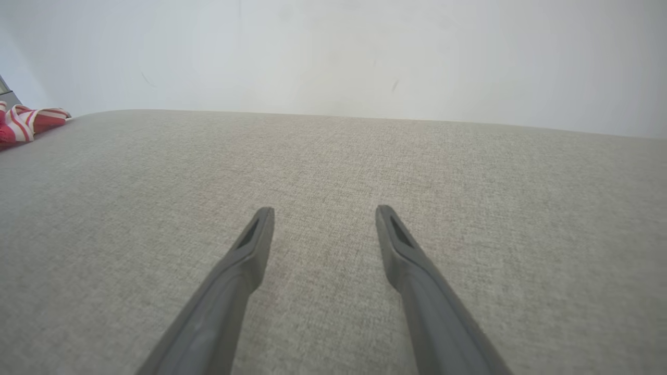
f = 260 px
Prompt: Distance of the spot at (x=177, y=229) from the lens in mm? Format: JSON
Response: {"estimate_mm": 130}

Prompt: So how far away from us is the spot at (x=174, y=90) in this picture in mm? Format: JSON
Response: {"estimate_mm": 557}

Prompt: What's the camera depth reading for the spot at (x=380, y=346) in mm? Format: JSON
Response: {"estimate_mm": 84}

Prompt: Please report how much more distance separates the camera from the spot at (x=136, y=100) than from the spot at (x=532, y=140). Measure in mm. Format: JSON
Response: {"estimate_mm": 414}

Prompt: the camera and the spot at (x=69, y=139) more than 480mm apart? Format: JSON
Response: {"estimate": false}

